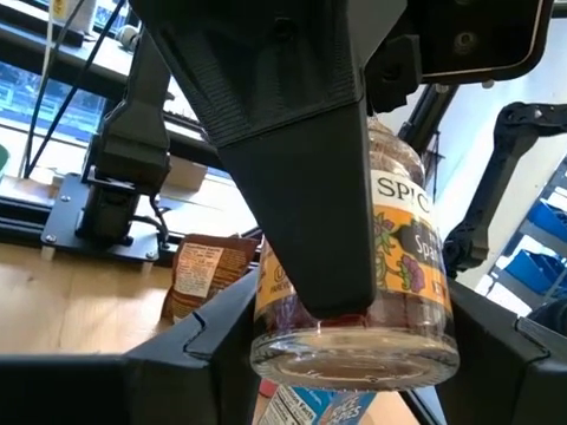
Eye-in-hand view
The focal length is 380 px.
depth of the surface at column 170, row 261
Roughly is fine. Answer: It's roughly 52 cm from the lens.
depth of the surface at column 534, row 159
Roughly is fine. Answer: It's roughly 233 cm from the lens.
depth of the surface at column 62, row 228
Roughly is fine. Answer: It's roughly 47 cm from the lens.
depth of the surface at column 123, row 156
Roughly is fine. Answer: It's roughly 43 cm from the lens.
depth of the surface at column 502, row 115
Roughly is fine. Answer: It's roughly 62 cm from the lens.
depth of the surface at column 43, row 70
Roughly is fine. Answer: It's roughly 72 cm from the lens.
